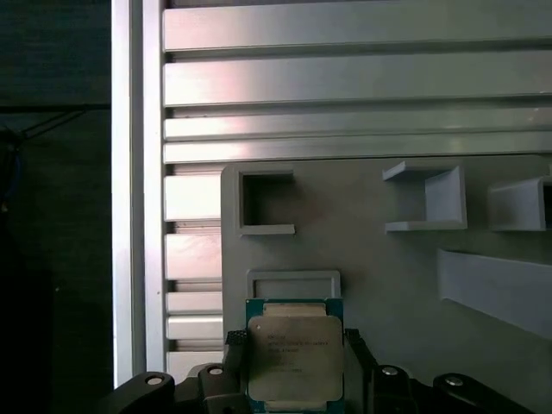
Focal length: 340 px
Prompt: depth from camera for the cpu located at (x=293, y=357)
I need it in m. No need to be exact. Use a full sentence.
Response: Relative to the camera, the cpu located at (x=293, y=357) sits at a depth of 0.15 m.

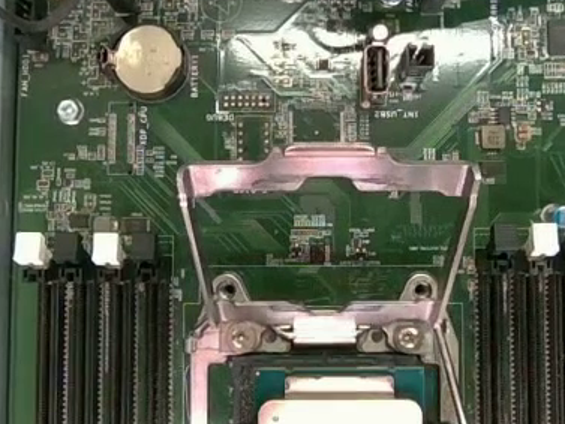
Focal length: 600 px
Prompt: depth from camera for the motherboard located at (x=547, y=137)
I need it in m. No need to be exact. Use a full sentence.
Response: Relative to the camera, the motherboard located at (x=547, y=137) sits at a depth of 0.17 m.

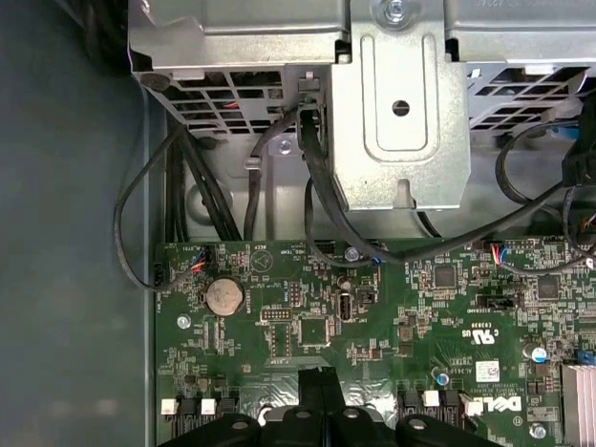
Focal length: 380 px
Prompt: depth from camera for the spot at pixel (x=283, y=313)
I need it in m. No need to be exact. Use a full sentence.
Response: Relative to the camera, the spot at pixel (x=283, y=313) sits at a depth of 0.21 m.

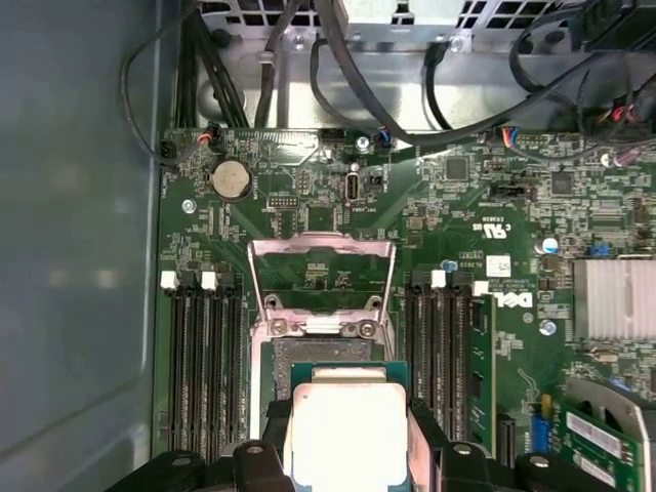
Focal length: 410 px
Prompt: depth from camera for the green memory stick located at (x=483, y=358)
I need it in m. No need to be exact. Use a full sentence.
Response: Relative to the camera, the green memory stick located at (x=483, y=358) sits at a depth of 0.19 m.

